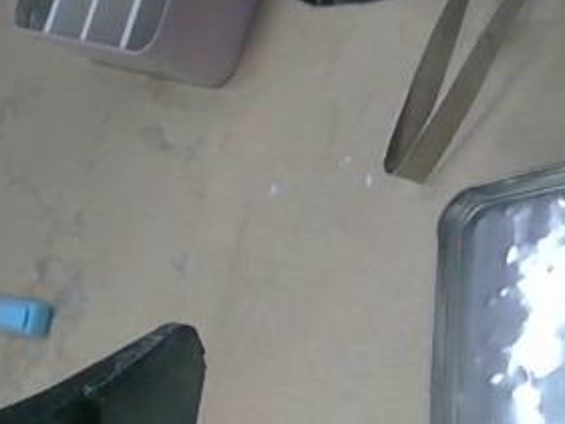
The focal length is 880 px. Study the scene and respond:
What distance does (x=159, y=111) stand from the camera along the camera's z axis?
23.97 inches

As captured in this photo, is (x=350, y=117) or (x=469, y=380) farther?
(x=350, y=117)

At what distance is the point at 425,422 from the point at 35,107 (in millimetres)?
453

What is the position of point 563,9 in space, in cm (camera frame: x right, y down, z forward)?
(13.0, -9.5, 39.3)

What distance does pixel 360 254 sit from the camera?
45.2cm

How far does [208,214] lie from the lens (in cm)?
55.0

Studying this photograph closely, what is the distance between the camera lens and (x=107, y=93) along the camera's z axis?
0.661m

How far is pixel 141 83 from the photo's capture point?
632 millimetres

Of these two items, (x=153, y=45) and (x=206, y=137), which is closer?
(x=153, y=45)

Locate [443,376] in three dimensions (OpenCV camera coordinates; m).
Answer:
(0.073, 0.075, 0.387)

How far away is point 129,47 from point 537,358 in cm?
32.2

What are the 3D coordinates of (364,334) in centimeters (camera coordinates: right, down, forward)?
(4.2, 6.1, 43.7)

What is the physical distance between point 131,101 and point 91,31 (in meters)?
0.062

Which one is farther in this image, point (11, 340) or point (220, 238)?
point (11, 340)

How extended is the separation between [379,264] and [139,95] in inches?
10.27

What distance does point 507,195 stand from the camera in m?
0.388

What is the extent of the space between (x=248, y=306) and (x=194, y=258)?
2.38 inches

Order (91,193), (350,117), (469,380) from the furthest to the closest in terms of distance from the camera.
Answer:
(91,193) > (350,117) > (469,380)

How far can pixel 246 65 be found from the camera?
1.815ft

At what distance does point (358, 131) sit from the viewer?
0.472m

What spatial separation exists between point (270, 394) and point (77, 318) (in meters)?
0.199

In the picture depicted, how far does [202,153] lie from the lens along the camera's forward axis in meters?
0.565

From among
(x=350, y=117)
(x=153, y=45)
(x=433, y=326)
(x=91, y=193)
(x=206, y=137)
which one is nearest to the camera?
(x=433, y=326)
